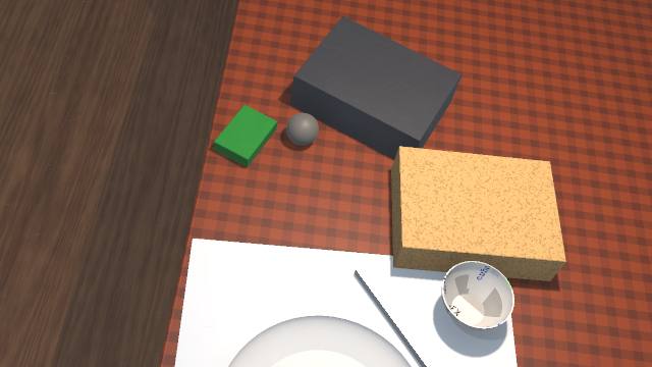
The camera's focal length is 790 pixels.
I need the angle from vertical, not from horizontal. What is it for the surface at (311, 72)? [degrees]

90°

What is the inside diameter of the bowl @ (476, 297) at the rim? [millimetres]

82 mm

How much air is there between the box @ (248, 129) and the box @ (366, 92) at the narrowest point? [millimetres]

47 mm

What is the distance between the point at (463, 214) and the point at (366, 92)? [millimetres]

209 mm

